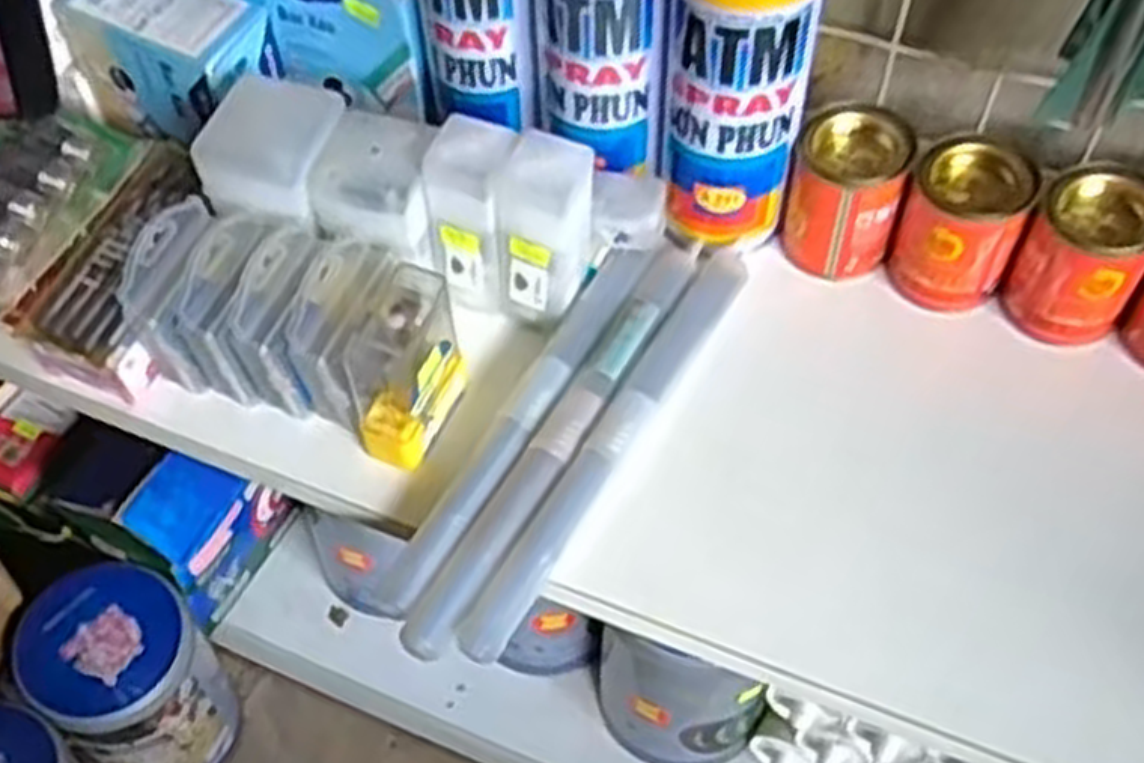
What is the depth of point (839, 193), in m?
0.571
